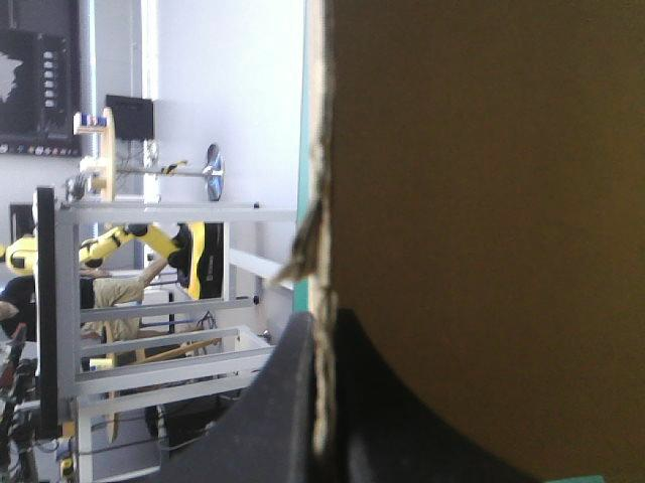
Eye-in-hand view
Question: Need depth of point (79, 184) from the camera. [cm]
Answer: 323.4

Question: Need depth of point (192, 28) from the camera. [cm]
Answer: 368.1

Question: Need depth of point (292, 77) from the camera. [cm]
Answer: 236.3

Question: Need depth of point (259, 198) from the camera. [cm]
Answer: 272.4

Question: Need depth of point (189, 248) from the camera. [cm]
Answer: 319.9

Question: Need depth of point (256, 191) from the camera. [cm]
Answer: 276.4

